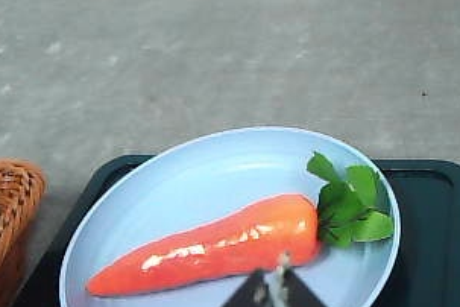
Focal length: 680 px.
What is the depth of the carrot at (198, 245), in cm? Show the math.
Actual size ≈ 12.1 cm
Endpoints: (111, 262), (317, 224)
Size in the image = √((317 − 111)² + (262 − 224)²) = 209 px
Depth = focal length × actual size ÷ size in the image = 680 × 12.1 ÷ 209 = 39.4 cm
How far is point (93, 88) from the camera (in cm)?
60.8
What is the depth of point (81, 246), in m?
0.414
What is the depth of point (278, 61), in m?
0.582
